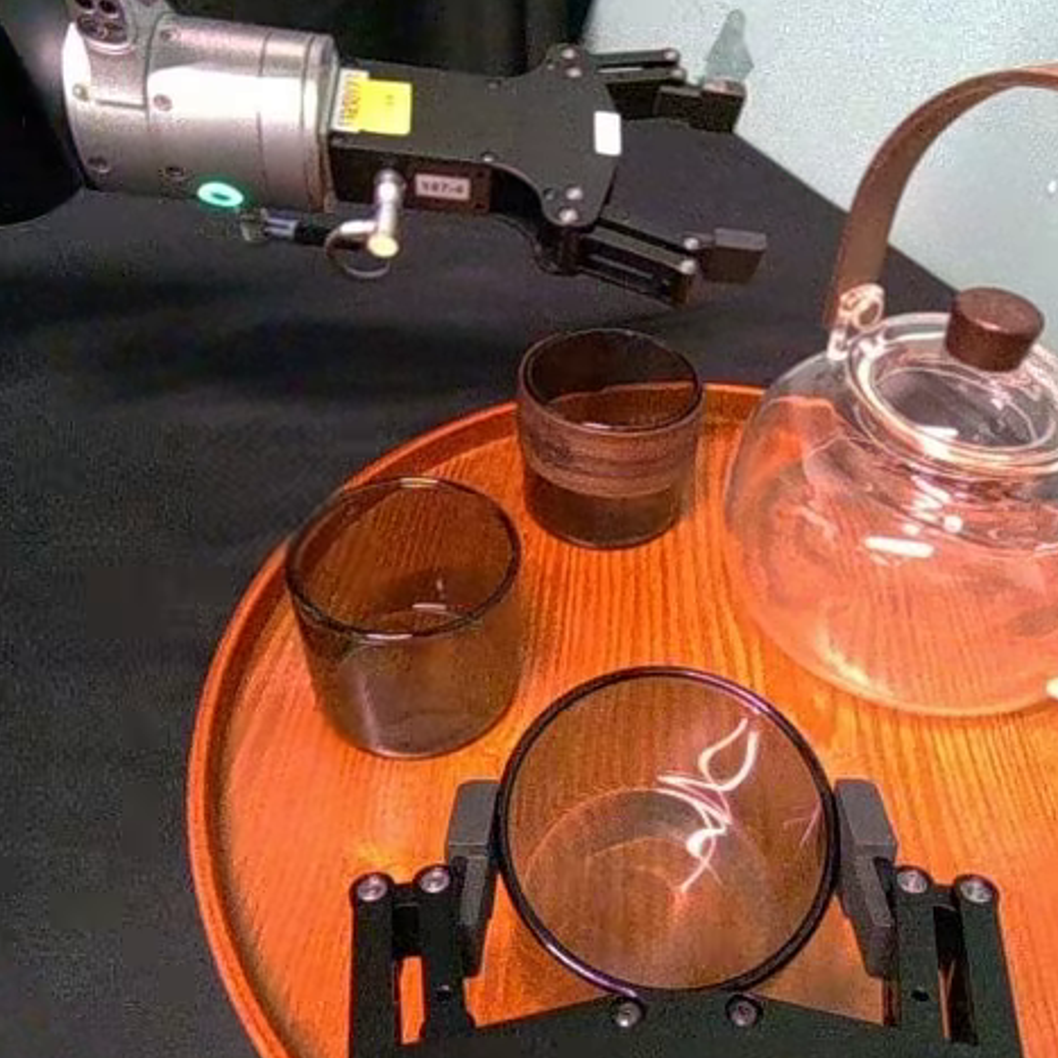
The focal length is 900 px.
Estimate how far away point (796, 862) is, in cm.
18.2
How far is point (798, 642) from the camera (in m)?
0.298
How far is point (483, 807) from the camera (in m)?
0.170
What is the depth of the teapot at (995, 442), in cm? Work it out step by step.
Real size ~ 18.4 cm
Opposite edges: (961, 84), (1021, 704)
Size in pixels = sqrt((1021 - 961)**2 + (704 - 84)**2) = 623 px
Distance = focal length * real size / size in pixels = 900 * 18.4 / 623 = 26.6 cm
